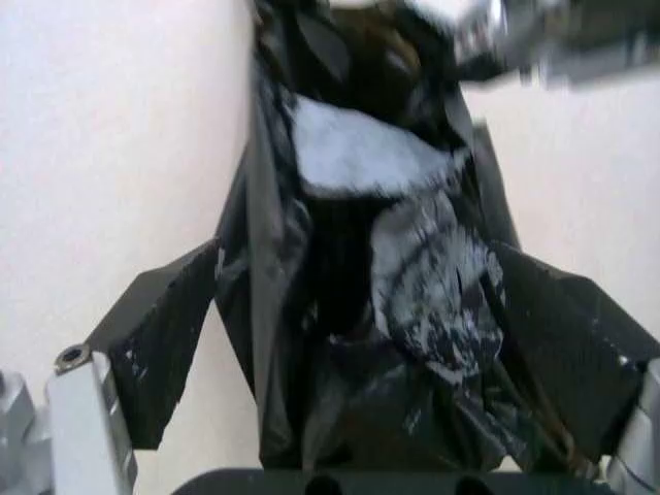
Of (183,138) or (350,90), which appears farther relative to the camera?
(183,138)

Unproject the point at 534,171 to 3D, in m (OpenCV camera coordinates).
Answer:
(0.261, -0.073, 0.416)

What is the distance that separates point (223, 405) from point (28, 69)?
243mm

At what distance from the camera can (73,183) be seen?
248 mm

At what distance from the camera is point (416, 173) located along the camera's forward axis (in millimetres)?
201

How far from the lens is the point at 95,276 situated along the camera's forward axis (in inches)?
10.21

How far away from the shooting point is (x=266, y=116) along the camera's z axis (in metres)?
0.215

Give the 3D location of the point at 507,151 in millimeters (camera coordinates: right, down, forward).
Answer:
(217, -88, 397)

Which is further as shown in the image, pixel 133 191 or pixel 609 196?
pixel 609 196

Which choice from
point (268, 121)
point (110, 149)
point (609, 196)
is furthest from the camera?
point (609, 196)

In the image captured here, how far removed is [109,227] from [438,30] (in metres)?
0.260

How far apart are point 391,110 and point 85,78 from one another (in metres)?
0.224

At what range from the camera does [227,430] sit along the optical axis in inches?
12.14

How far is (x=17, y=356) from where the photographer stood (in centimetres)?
24.7

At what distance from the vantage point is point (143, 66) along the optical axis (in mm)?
257

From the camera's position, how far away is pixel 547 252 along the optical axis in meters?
0.437

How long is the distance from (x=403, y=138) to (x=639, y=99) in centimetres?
48.8

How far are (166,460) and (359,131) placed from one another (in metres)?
0.266

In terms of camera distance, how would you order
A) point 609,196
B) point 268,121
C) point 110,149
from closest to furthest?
point 268,121 < point 110,149 < point 609,196

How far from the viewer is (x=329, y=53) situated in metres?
0.225

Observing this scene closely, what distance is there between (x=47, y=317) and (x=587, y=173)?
24.05 inches

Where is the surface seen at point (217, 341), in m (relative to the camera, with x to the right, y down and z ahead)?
(-0.098, 0.062, 0.298)

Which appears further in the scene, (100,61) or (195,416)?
(195,416)
